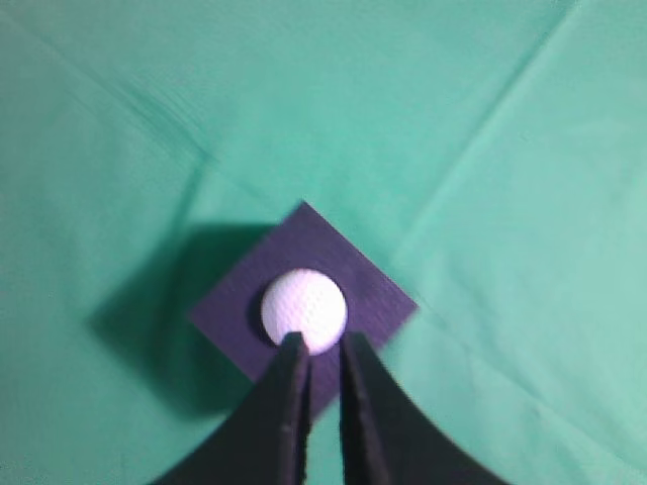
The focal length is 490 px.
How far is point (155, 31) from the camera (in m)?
0.354
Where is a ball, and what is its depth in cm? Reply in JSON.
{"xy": [304, 307], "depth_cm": 22.6}
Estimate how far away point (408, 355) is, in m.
0.320
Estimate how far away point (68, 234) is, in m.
0.326
